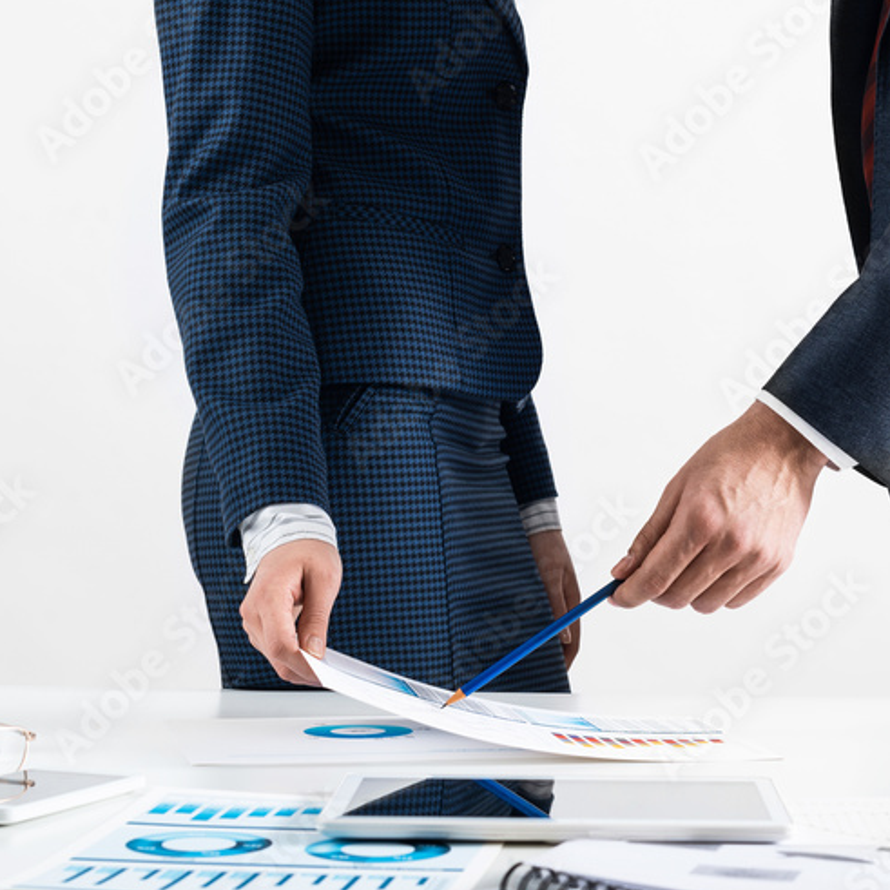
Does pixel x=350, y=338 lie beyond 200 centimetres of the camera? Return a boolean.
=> False
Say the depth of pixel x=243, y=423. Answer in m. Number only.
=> 1.34
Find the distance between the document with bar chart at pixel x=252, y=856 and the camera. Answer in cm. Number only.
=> 91
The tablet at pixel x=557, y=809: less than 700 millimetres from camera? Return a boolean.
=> False
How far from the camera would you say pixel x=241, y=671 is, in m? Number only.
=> 1.53
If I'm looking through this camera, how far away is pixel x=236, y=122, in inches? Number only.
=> 54
